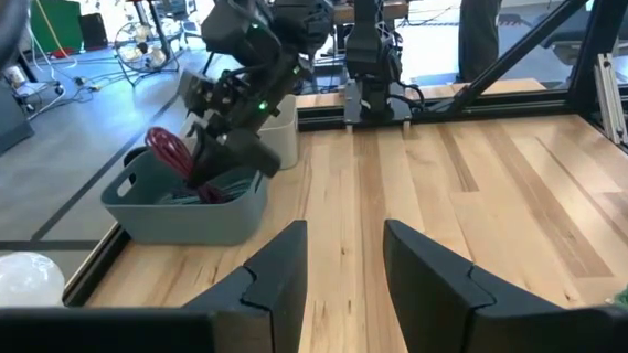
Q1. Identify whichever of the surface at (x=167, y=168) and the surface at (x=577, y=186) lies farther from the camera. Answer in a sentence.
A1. The surface at (x=167, y=168) sits farther back.

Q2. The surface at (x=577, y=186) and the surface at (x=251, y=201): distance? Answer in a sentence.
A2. I get 44.6 cm.

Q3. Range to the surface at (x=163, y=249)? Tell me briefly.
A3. Depth: 48.4 cm.

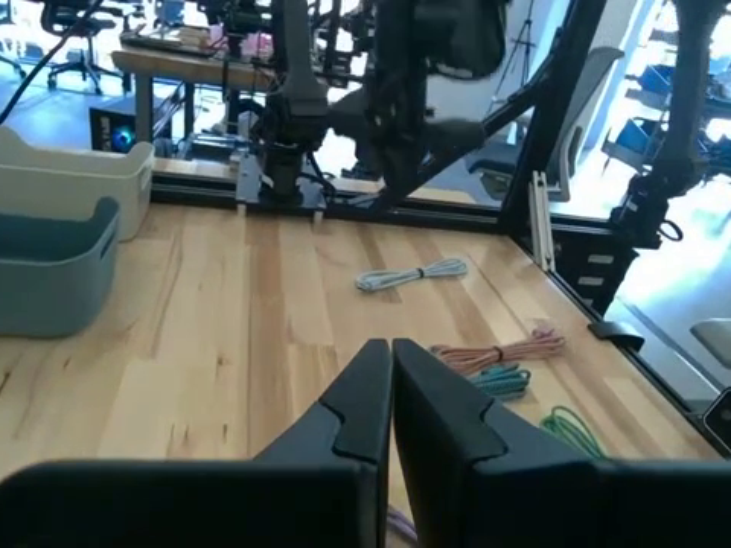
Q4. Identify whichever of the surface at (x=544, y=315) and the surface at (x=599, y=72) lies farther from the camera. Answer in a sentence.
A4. The surface at (x=599, y=72) sits farther back.

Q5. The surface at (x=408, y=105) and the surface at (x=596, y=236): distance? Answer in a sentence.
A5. I get 50.7 cm.

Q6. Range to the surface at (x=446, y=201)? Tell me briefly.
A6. Depth: 82.8 cm.

